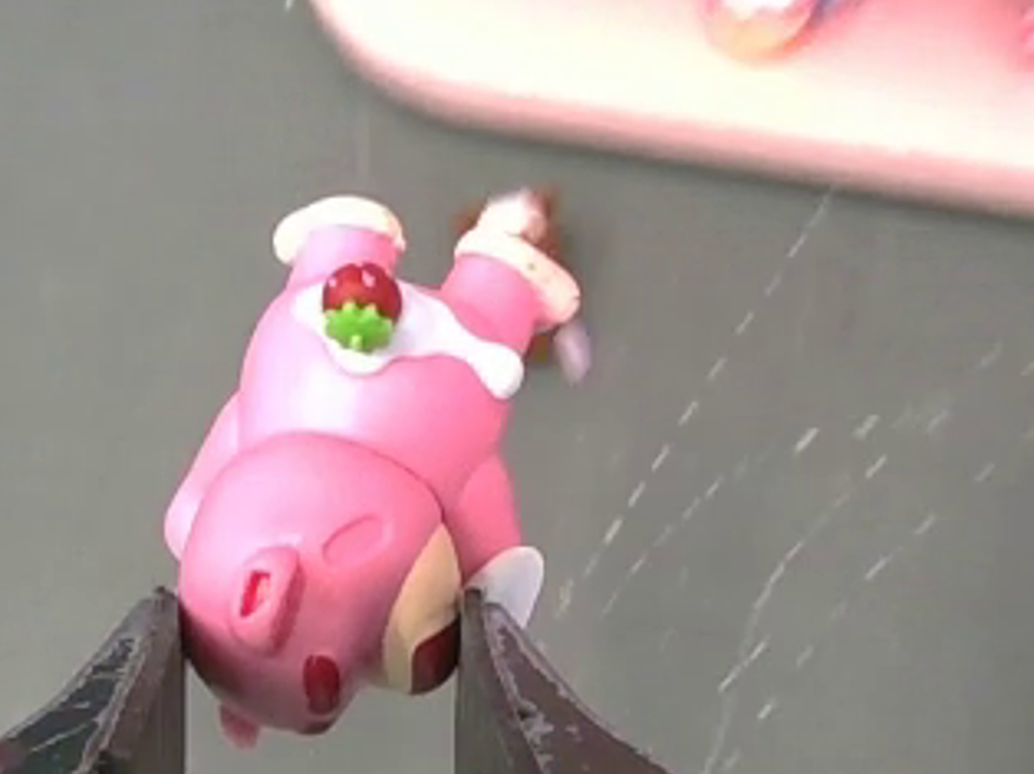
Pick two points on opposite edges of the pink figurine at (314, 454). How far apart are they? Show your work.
True span: about 3.7 cm
Edge pixels: (207, 435), (511, 490)
Span in the image = sqrt((511 - 207)^2 + (490 - 435)^2) = 309 px
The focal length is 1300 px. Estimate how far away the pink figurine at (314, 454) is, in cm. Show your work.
Distance from the camera = focal length * true span / span in the image = 1300 * 3.7 / 309 = 15.6 cm
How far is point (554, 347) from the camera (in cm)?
36.2
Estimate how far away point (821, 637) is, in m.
0.32
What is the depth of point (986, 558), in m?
0.32
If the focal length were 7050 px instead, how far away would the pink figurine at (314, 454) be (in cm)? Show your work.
Distance from the camera = focal length * true span / span in the image = 7050 * 3.7 / 309 = 84.4 cm
